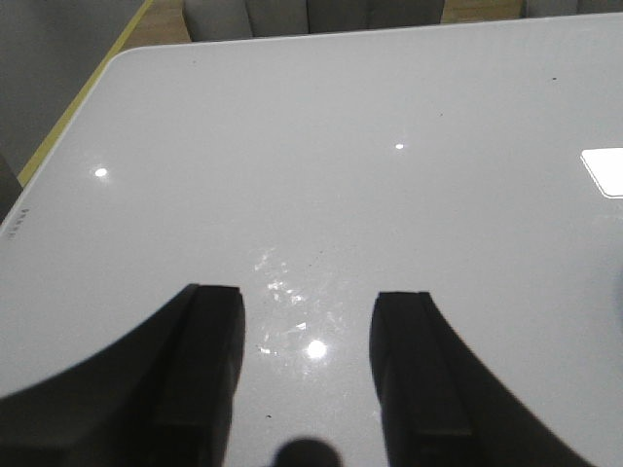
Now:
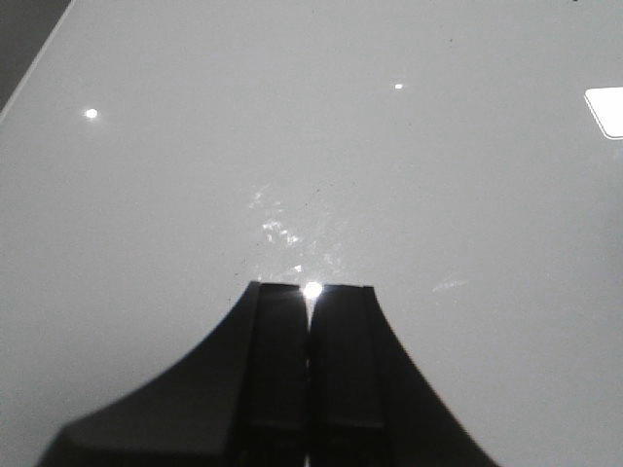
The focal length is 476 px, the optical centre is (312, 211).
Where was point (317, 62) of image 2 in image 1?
[321, 133]
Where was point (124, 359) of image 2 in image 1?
hidden
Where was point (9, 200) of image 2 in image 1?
[34, 262]
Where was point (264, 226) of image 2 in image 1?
[270, 286]
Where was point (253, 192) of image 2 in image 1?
[261, 253]
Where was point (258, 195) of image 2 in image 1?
[265, 256]
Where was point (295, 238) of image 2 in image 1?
[299, 297]
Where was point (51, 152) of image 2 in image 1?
[74, 217]
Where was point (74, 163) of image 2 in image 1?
[95, 228]
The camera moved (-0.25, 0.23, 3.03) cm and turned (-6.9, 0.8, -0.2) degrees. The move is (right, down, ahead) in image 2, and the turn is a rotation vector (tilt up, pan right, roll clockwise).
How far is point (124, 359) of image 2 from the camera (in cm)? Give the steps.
In image 1: hidden, so can't triangulate
Depth by eye ≈ 31.4 cm
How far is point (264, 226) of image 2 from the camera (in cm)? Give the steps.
In image 1: (270, 286)
Lens distortion: small
Corrected for the turn = (270, 286) rotated by (6.9, -0.8, 0.2) degrees = (264, 228)
Parallax in y = 228 − 226 = 2 px, too small to triangulate
Depth by eye ≈ 37.6 cm
